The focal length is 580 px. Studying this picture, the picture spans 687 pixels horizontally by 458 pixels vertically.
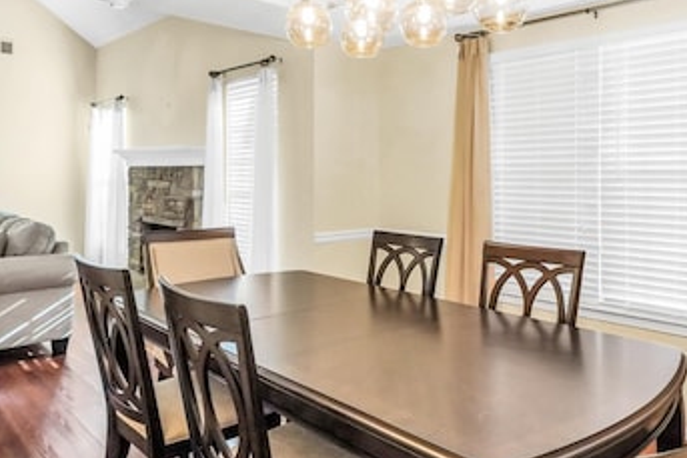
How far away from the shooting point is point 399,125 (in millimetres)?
4265

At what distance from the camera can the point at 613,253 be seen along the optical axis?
3.06m

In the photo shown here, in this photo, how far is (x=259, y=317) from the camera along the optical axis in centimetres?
227

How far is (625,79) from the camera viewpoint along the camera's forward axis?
289 centimetres

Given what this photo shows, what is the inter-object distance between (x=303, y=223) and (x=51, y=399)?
1.85 metres

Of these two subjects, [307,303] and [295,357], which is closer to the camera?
[295,357]

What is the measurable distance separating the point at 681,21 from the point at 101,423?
365 cm

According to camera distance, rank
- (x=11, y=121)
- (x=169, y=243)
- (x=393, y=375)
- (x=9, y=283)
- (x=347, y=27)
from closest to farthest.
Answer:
1. (x=393, y=375)
2. (x=347, y=27)
3. (x=169, y=243)
4. (x=9, y=283)
5. (x=11, y=121)

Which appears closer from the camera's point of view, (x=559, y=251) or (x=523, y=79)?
(x=559, y=251)

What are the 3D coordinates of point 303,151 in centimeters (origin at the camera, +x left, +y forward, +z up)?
(28, 435, 59)

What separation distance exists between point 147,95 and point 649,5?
5511mm

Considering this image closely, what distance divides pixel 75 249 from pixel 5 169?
1352 mm

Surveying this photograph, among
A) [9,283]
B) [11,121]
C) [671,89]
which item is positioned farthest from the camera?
[11,121]

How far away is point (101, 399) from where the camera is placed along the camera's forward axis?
3.74 meters

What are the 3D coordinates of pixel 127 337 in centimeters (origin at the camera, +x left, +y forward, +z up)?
(68, 203, -34)

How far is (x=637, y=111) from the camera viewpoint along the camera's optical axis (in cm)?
286

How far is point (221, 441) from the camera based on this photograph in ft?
5.39

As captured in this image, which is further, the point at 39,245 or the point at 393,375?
the point at 39,245

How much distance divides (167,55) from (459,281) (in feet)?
14.3

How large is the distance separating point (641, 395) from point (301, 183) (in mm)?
3231

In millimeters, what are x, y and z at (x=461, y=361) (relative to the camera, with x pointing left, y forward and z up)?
(-353, 1724, -380)

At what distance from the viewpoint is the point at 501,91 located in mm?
3540

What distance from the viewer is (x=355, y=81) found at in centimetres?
432
